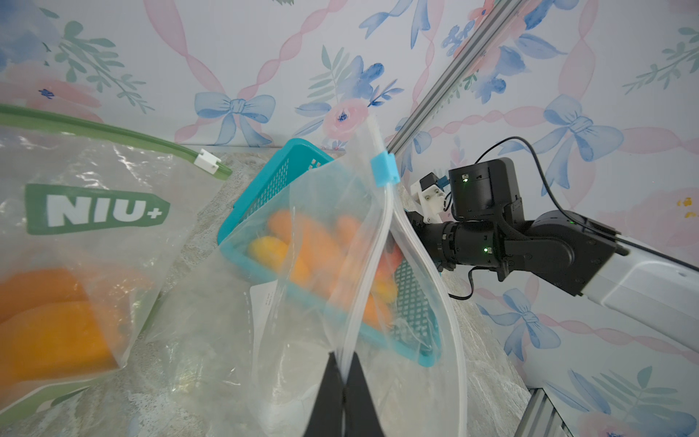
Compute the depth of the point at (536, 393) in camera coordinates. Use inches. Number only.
23.3

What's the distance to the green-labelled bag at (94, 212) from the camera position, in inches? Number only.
5.8

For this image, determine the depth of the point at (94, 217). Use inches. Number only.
5.8

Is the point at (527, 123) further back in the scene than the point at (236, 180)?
yes

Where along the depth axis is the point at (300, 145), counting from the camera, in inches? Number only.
17.5

